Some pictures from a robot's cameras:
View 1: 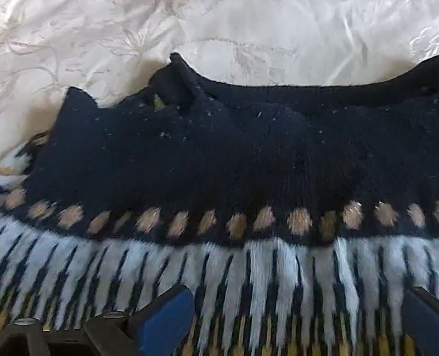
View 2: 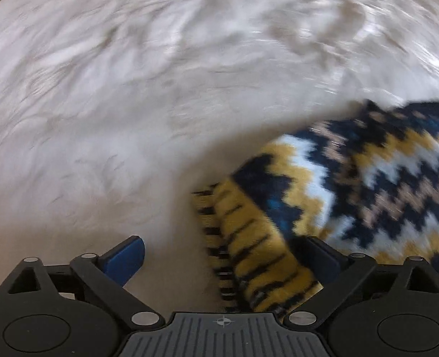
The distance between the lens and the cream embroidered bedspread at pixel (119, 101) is 20 cm.
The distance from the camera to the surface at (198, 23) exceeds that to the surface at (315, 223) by 12 cm.
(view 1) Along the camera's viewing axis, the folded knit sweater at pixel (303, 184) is 19 cm out.
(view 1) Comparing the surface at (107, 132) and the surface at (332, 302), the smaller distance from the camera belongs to the surface at (332, 302).
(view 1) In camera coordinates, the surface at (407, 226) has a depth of 17 cm.
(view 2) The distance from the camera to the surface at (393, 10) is 31 cm.
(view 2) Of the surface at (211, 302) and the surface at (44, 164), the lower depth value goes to the surface at (211, 302).
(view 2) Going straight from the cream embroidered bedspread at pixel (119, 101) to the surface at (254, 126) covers 11 cm.
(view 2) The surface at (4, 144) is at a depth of 19 cm.
